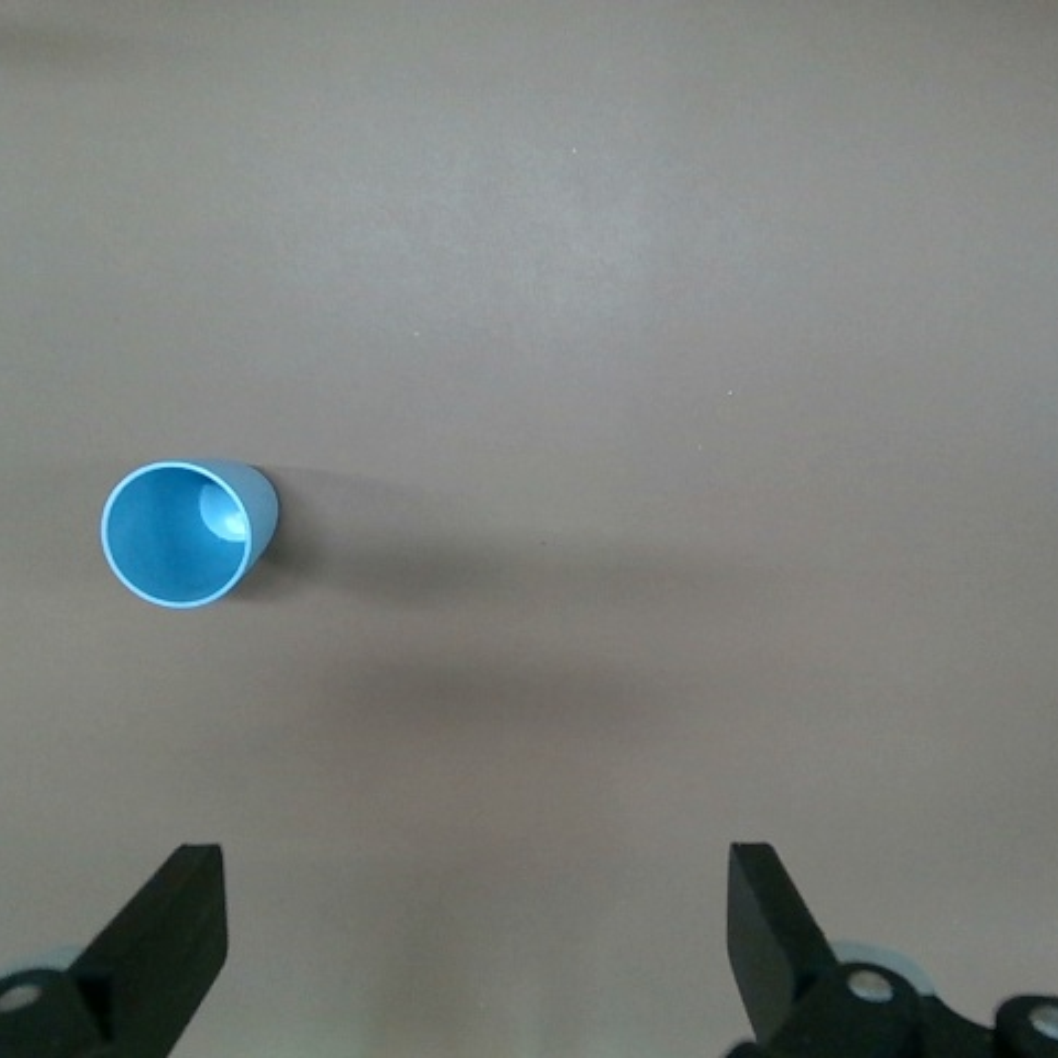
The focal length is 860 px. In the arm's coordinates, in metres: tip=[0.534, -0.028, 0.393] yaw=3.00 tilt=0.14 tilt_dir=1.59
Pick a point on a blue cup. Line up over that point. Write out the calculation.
Blue cup: pixel (186, 523)
Spot straight below the gripper: (503, 498)
Error right in the image ≈ -0.199 m
Error up in the image ≈ -0.008 m
Image right, in the arm's axes = (cos(yaw), sin(yaw)) = (cos(3.00), sin(3.00)) = (-0.990, 0.141)
Image up, in the arm's axes = (-sin(yaw), cos(yaw)) = (-0.141, -0.990)
Move = error right × image right + error up × image up = -0.199 × (-0.990, 0.141) + (-0.008) × (-0.141, -0.990) = (0.198, -0.020) m
Goal = tip + move = (0.534, -0.028) + (0.198, -0.020) = (0.732, -0.048) m
Distance to move = √(0.198² + (-0.020)²) = 0.199 m
Lined up before the move (within 0.02 m)? 0.199 ≥ 0.02, so no
